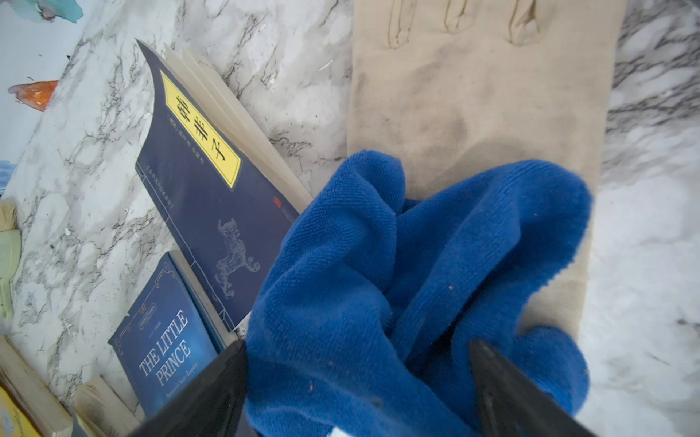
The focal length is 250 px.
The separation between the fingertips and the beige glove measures 14 cm.
